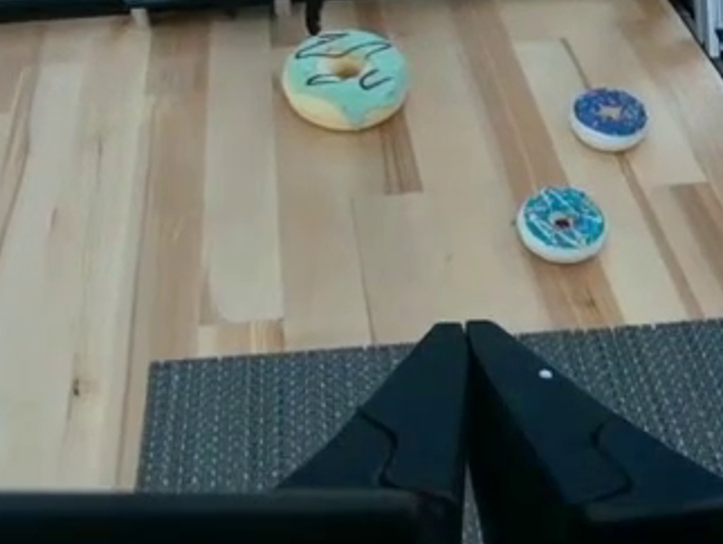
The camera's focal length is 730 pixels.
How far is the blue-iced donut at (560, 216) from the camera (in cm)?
39.8
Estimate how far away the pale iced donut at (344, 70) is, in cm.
47.5
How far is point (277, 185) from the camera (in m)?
0.443
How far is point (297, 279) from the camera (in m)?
0.397
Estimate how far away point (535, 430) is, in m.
0.071
